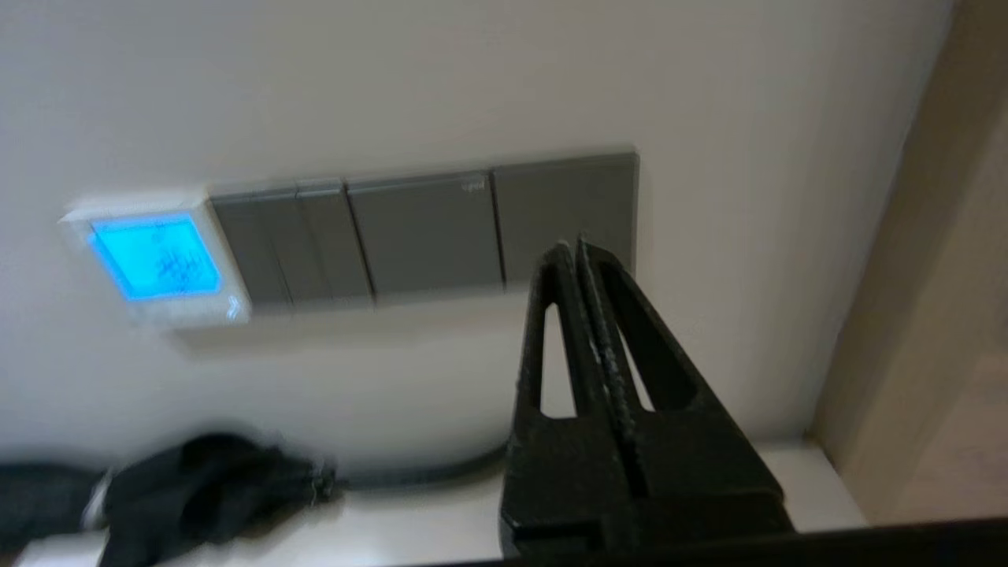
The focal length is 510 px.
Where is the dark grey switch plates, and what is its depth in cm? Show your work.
Pixel: (424, 235)
Edge pixels: (361, 241), (496, 227)
Size in pixels = sqrt((496 - 361)^2 + (241 - 227)^2) = 136 px
Actual size: about 8.4 cm
Distance = focal length * actual size / size in pixels = 510 * 8.4 / 136 = 31.5 cm
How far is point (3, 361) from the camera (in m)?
0.381
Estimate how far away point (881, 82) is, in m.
0.271
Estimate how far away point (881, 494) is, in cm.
34.4
